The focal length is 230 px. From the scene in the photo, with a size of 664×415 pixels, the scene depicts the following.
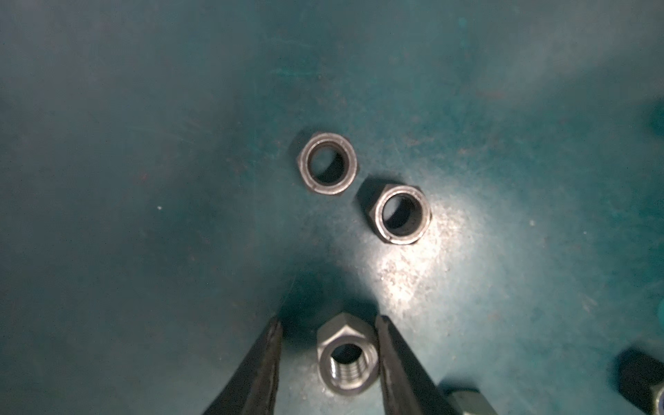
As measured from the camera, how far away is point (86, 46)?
0.085 metres

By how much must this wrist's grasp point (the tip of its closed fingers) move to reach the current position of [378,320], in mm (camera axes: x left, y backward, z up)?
(-21, 2, 7)

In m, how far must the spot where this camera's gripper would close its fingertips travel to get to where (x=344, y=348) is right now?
0.010

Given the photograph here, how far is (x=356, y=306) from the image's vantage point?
9.4 centimetres

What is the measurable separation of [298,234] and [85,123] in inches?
3.50

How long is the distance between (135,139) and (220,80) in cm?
3.8

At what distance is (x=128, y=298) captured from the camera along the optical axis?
0.093m

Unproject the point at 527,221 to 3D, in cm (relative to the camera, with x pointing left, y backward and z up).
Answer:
(-7.9, -9.2, -0.7)

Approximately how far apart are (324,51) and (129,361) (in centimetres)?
13.9

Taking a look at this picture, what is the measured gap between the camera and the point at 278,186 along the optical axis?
90 millimetres

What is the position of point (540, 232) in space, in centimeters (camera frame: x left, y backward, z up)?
(-8.5, -9.3, -1.2)

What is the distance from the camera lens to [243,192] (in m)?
0.090

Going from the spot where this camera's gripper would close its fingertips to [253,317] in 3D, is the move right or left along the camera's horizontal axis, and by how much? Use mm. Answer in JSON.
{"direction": "left", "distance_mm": 29}

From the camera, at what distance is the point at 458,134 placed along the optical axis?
8.9 cm

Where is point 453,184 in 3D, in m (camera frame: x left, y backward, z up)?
(-0.049, -0.091, 0.006)

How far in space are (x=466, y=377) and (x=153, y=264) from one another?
0.442 ft

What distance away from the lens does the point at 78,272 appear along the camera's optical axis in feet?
0.301

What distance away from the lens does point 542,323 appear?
0.096m

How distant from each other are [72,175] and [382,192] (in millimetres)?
117

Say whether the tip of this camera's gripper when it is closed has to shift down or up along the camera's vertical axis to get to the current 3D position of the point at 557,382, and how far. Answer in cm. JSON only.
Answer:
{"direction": "down", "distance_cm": 2.1}

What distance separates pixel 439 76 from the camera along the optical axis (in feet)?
0.287

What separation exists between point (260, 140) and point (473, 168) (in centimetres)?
8.3
